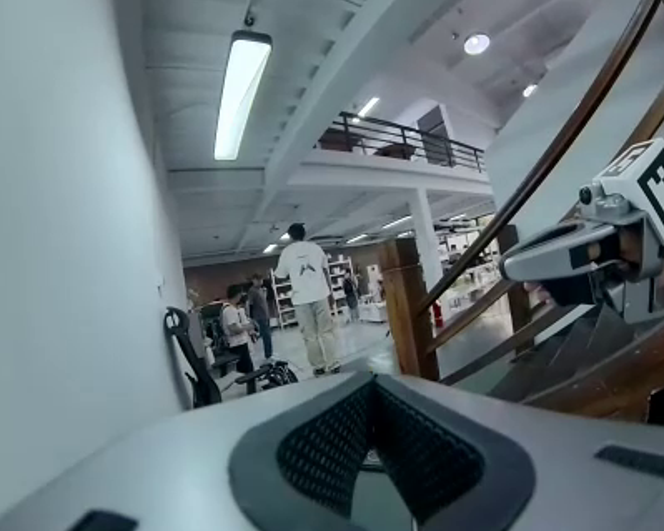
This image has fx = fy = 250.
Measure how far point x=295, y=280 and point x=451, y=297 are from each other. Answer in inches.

That's roughly 108.6 in.

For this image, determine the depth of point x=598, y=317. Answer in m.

Maybe 1.088 m.

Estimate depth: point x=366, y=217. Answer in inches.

Around 193.0 in.

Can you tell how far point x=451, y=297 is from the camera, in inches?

158.4 in or so.

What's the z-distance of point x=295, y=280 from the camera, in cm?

Point x=295, y=280 sits about 289.7 cm away.

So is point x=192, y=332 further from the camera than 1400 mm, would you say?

Yep.

